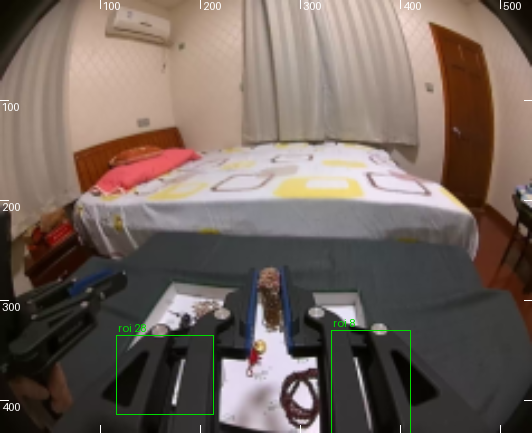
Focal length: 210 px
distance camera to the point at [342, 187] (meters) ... 0.57
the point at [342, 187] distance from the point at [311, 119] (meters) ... 1.31
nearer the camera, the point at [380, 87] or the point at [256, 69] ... point at [380, 87]
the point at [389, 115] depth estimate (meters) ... 1.38
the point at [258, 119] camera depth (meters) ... 1.74
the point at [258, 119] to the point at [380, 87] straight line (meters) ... 1.18
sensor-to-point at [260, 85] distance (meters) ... 1.58
